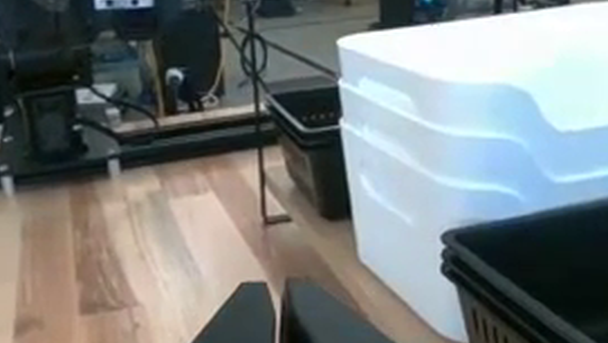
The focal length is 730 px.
- If you stretched a string from the spot at pixel <474, 84> straight to the spot at pixel <28, 59>, how long would it be? Round it.
- 20 inches.
- If you stretched a string from the spot at pixel <606, 68> straight to the spot at pixel <77, 184>, how long would it be? Round it.
- 20 inches.
- If you stretched a string from the spot at pixel <84, 335> straight to the spot at pixel <61, 149>, how long would it be? Round it.
- 14 inches.
- Give me the range from the camera to the spot at pixel <77, 184>. Round it.
- 29 inches.
